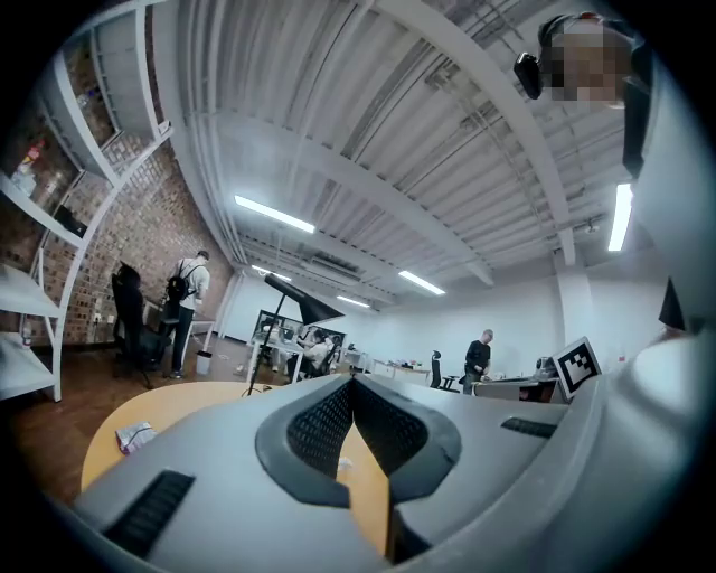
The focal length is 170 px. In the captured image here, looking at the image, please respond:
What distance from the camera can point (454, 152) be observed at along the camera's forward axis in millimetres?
1296

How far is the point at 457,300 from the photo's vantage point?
3699mm

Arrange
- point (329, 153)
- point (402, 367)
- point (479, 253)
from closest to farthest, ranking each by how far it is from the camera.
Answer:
point (329, 153), point (479, 253), point (402, 367)

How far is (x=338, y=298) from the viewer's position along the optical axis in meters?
5.699

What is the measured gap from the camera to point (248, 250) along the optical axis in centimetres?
406.6

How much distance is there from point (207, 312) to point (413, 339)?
19.278ft

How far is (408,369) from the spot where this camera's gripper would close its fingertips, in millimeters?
3447

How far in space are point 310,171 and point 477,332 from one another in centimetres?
409.1

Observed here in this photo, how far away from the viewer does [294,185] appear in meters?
2.184

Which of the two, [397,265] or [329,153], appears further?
[397,265]

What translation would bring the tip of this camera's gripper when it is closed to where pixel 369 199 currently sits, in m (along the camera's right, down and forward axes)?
(0.147, -1.033, 1.694)

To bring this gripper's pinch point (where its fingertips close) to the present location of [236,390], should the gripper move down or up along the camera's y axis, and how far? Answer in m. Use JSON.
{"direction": "down", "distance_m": 0.356}

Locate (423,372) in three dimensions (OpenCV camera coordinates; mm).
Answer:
(1345, 1728, 3051)

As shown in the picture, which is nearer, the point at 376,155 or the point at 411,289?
the point at 376,155

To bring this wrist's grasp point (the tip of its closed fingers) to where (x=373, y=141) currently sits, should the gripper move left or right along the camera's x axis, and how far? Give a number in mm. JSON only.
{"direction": "right", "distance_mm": 166}

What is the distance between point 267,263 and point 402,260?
12.989ft

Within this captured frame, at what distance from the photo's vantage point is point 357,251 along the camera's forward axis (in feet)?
11.351

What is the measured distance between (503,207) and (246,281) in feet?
21.419

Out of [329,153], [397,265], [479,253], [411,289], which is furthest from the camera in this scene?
[411,289]

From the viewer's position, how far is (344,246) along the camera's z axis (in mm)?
3343

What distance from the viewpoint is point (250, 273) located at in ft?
16.768

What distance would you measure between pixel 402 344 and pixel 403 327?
52.0 centimetres

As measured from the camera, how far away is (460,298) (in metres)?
3.628

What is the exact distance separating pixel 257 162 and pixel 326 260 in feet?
8.913

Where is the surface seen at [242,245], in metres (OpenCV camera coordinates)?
(-3.026, -1.070, 3.964)

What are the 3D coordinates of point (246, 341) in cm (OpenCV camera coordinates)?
(-353.7, 181.8, 479.8)

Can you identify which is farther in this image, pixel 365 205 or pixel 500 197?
pixel 365 205
